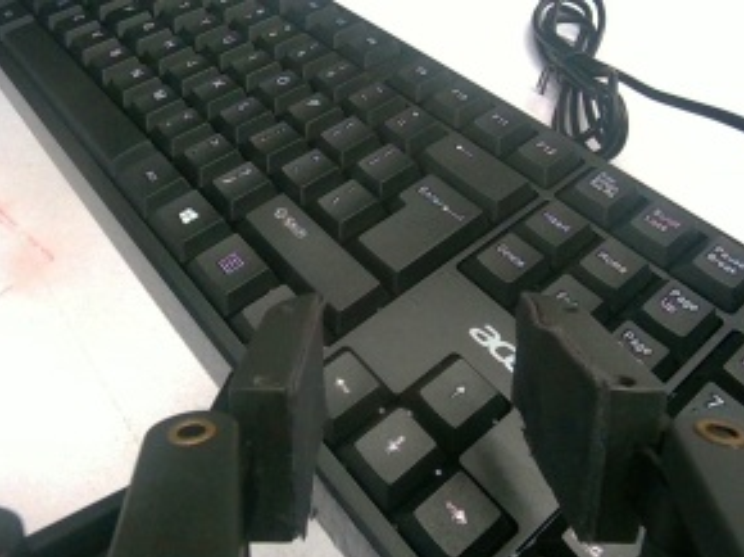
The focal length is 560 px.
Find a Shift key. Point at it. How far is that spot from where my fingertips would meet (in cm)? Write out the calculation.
Where the fingertips would meet: pixel (415, 339), depth ~ 11.2 cm
Shift key: pixel (316, 265), depth ~ 15.0 cm
Forward = object depth - fingertip depth = 15.0 - 11.2 = 3.8 cm
Right of the fingertips ~ -2.3 cm
Down from the fingertips ~ -1.8 cm
Straight-line distance = sqrt(forward**2 + right**2 + down**2) = sqrt(3.8**2 + (-2.3)**2 + (-1.8)**2) = 4.8 cm
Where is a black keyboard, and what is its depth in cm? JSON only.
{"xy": [301, 162], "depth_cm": 17.3}
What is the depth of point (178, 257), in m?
0.16
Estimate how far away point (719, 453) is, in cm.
6.3
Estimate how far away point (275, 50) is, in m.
0.21
